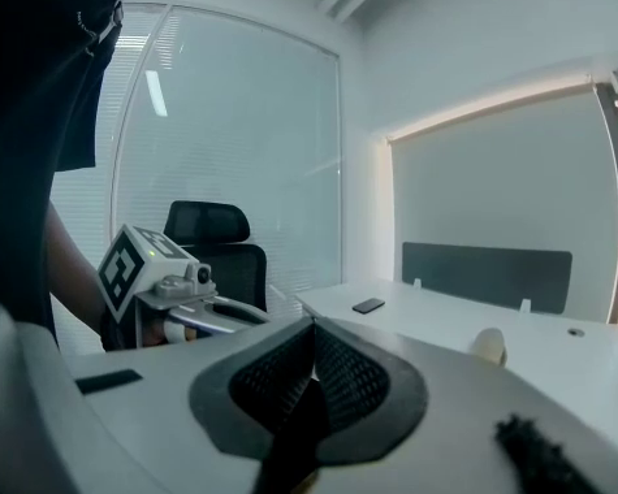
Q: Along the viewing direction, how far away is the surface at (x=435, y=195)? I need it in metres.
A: Approximately 0.99m
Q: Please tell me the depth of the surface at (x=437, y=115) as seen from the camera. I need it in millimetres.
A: Approximately 835mm
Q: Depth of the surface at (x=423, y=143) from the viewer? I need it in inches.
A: Approximately 39in
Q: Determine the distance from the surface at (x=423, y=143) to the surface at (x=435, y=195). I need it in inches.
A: Approximately 13in
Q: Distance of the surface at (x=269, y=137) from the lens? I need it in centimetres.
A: Approximately 89cm
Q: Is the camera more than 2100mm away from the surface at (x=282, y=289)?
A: No
